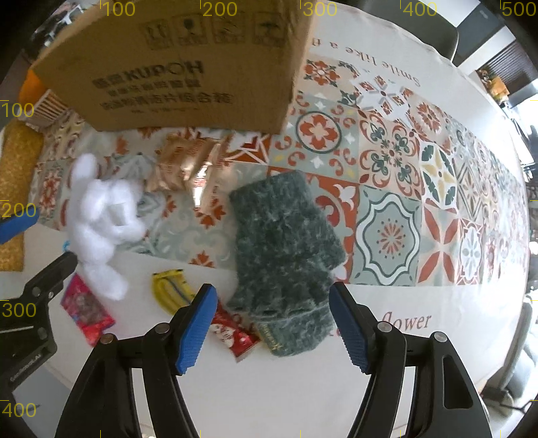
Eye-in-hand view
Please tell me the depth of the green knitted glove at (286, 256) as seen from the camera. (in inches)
6.7 in.

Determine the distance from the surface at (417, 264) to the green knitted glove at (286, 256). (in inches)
6.2 in.

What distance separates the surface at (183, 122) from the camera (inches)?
6.6 in.

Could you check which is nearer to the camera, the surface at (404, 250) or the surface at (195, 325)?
The surface at (195, 325).

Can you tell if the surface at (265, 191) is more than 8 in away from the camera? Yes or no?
No.

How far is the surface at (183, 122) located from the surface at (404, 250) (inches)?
10.4 in.

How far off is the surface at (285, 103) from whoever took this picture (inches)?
5.3 in.

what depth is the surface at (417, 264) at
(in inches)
7.7 in.

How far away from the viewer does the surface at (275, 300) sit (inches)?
5.3 in.

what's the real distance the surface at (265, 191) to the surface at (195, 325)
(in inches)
4.3 in.

